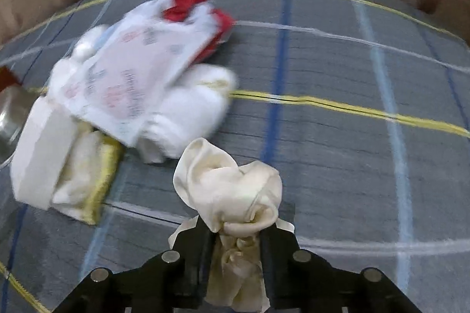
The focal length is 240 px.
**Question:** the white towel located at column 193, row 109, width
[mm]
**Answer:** 37 mm

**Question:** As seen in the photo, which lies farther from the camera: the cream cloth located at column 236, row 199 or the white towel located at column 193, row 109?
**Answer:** the white towel

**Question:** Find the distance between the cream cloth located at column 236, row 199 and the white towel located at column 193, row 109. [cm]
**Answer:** 7.1 cm

